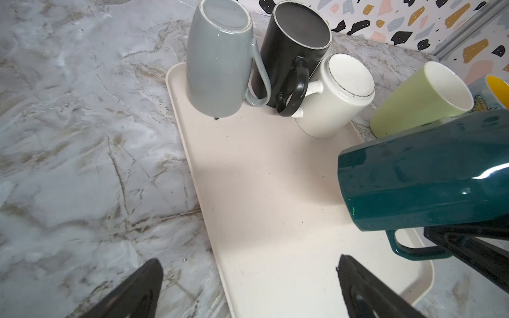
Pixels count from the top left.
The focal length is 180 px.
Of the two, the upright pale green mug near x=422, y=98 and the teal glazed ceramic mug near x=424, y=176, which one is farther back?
upright pale green mug
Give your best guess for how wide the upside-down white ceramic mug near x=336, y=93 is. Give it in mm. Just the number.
75
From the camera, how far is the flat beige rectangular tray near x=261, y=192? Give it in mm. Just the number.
223
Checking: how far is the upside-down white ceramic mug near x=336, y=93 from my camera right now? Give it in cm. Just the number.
21.2
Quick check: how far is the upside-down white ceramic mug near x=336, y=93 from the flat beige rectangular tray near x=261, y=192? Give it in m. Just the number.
0.143
